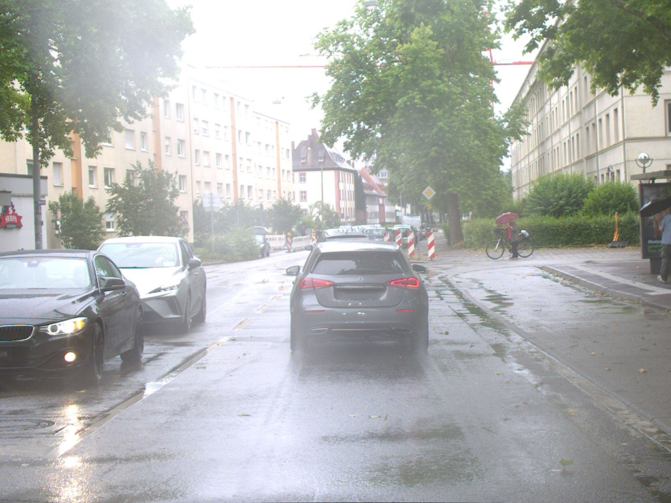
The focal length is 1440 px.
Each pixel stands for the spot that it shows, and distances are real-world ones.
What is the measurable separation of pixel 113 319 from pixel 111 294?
34 cm

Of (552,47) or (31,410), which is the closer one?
(31,410)

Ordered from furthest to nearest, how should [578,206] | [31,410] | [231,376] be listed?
[578,206] > [231,376] > [31,410]

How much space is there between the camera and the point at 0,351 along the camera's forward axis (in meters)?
14.2

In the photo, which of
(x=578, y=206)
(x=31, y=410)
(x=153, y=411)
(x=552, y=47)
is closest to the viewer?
(x=153, y=411)

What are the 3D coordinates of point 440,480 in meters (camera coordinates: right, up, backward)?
(1.27, -2.74, -17.31)

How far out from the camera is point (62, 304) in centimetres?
1429

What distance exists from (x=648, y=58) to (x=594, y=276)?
7.91 metres

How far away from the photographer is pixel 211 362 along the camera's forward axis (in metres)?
16.9

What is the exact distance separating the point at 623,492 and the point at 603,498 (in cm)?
15

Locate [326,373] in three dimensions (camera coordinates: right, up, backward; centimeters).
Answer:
(-12, -147, -1740)

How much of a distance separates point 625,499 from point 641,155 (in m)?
60.2

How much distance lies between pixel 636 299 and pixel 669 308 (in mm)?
3094

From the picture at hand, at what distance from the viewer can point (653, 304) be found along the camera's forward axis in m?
27.1

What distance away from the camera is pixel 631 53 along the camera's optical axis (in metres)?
35.8

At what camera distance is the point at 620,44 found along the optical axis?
3756 cm

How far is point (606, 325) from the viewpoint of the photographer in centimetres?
2215

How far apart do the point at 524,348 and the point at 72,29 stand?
33.8m

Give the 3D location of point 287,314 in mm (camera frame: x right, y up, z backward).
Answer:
(-583, -760, -17450)

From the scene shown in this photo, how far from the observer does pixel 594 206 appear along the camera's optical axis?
2542 inches

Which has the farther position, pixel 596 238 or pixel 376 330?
pixel 596 238

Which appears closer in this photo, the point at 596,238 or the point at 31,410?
the point at 31,410

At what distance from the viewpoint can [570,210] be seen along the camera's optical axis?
2542 inches
